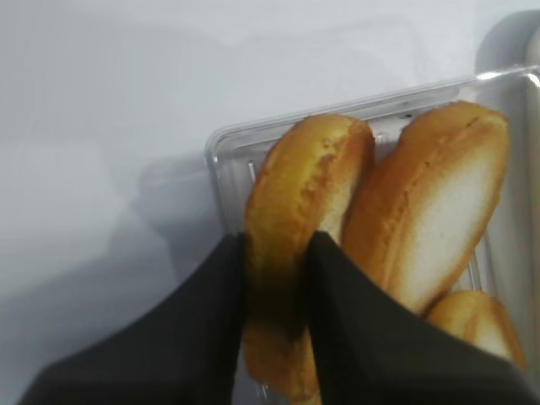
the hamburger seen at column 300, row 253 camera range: 11 centimeters.
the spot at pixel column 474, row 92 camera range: 20 centimeters.
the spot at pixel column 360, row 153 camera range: 14 centimeters.
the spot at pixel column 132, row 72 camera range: 19 centimeters.
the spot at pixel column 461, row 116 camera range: 15 centimeters.
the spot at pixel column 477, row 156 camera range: 15 centimeters.
